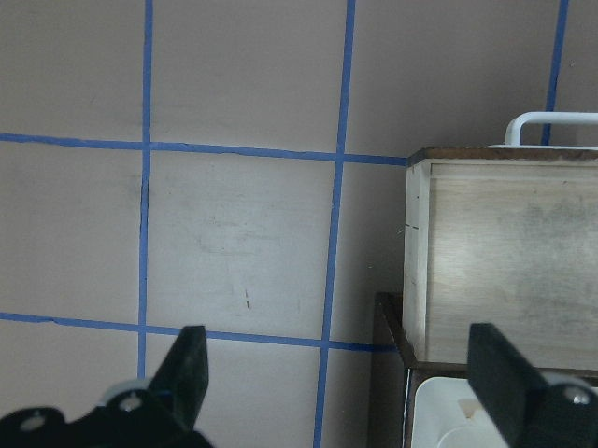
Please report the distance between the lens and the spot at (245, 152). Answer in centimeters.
53.4 cm.
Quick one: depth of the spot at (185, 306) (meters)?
0.562 m.
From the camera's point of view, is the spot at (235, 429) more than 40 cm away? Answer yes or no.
Yes.
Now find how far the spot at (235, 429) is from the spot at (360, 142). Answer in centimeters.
40.8 cm.
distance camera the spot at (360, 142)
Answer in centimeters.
52.6 cm.
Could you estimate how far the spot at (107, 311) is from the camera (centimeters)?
56.9 cm.
